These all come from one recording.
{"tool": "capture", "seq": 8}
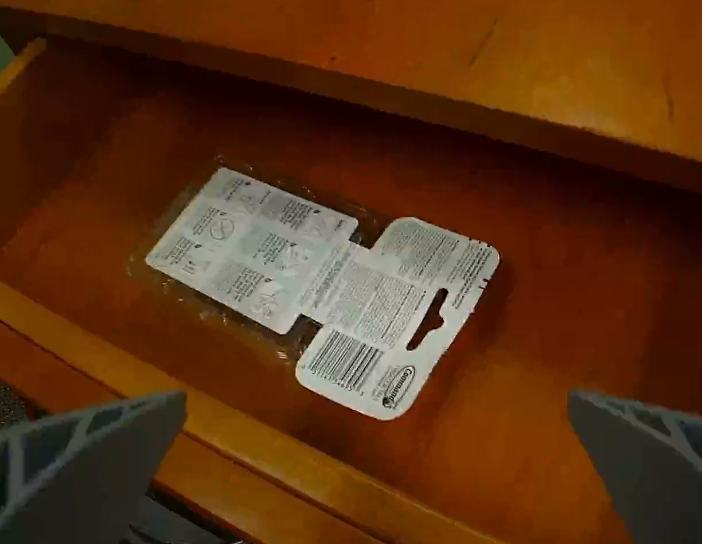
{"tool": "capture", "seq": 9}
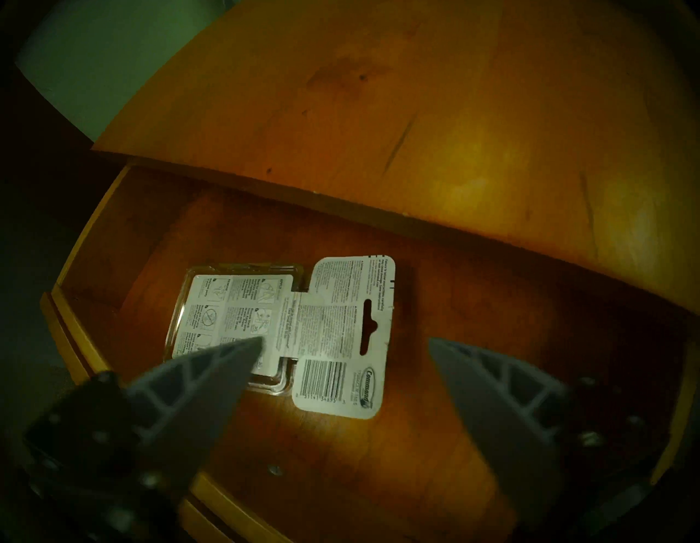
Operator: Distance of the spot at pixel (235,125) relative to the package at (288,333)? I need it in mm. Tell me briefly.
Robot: Around 134mm.
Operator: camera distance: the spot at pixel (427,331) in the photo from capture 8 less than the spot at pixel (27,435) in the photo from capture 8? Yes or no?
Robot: No
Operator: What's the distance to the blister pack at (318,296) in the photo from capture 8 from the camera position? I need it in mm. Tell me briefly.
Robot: Looks like 259mm.
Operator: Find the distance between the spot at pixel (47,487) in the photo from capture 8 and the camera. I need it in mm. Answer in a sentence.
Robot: The spot at pixel (47,487) in the photo from capture 8 sits about 70mm away.
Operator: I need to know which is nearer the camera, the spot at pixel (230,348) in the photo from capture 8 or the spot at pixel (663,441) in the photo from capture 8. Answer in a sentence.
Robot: The spot at pixel (663,441) in the photo from capture 8 is in front.
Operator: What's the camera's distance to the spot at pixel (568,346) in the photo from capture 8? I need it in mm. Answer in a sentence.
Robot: I'd estimate 255mm.
